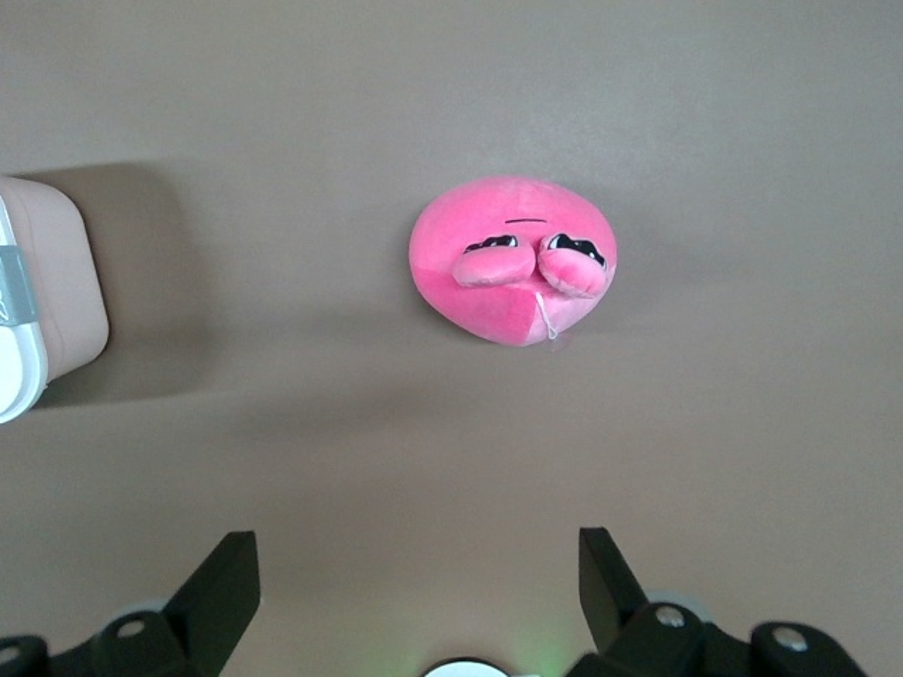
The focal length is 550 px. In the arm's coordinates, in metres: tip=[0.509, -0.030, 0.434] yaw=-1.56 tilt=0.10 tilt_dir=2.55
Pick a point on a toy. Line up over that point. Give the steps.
Toy: pixel (514, 260)
Where the gripper would land: (461, 328)
Offset right in the image ≈ 0.042 m
Offset up in the image ≈ 0.069 m
Image right, in the arm's axes = (cos(yaw), sin(yaw)) = (cos(-1.56), sin(-1.56)) = (0.011, -1.000)
Image up, in the arm's axes = (-sin(yaw), cos(yaw)) = (1.000, 0.011)
Move = offset right × image right + offset up × image up = 0.042 × (0.011, -1.000) + 0.069 × (1.000, 0.011) = (0.069, -0.041) m
Goal = tip + move = (0.509, -0.030) + (0.069, -0.041) = (0.578, -0.071) m
Distance to move = √(0.069² + (-0.041)²) = 0.080 m
Lined up already (within 0.02 m)? 0.080 ≥ 0.02, so no
